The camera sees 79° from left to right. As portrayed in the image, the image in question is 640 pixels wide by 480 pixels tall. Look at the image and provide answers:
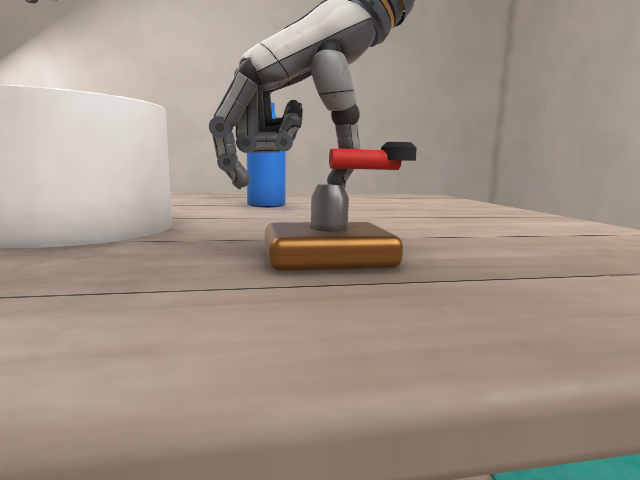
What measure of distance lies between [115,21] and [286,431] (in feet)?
10.64

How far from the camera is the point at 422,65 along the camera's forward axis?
3.08m

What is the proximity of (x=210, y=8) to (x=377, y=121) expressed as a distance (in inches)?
56.76

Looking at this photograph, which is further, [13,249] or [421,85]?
[421,85]

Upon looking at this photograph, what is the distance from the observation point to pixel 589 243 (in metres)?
0.41

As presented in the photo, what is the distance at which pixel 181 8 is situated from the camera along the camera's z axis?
106.00 inches

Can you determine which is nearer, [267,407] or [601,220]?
[267,407]

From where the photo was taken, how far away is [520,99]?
3.05 meters

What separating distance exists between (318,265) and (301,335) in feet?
0.34

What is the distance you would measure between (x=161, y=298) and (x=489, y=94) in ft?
11.72

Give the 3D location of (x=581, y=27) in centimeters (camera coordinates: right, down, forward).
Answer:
(166.3, -135.2, 248.8)

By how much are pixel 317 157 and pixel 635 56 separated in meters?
2.01

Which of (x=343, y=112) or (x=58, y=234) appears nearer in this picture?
(x=343, y=112)

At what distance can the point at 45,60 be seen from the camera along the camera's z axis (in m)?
2.61

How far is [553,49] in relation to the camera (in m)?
2.71

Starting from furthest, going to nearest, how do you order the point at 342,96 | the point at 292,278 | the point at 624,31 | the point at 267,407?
1. the point at 624,31
2. the point at 342,96
3. the point at 292,278
4. the point at 267,407

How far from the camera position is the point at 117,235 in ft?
1.20

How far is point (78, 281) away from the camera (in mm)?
246

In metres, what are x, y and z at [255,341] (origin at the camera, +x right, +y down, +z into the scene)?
(-0.028, 0.044, 0.171)

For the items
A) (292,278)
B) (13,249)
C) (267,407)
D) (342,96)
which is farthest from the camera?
(13,249)

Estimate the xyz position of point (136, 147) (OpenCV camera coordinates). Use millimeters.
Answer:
(-175, -88, 372)

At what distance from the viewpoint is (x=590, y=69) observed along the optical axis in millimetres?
2427

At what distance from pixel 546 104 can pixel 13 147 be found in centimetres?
321.7
